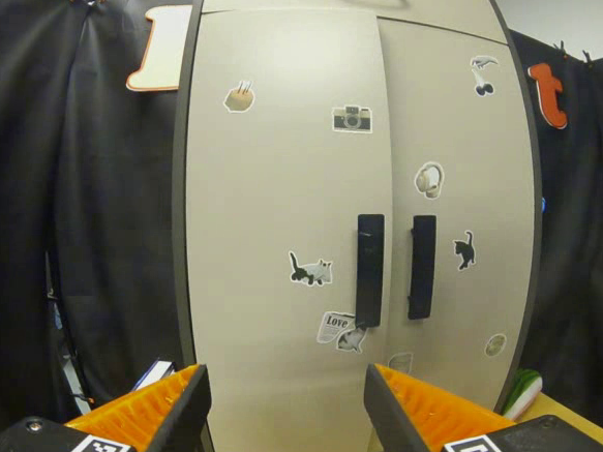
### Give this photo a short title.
Gripper facing a stickered cabinet

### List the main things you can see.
Cabinet, stickers, black handles, dark curtains, hanging letters, orange gripper fingers.

### Which is closest to the camera between point <115, 394> and point <395, 125>?
point <395, 125>

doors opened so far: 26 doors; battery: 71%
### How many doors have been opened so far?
So far, 26 doors have been opened.

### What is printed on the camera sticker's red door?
The door is pale grey, not red.

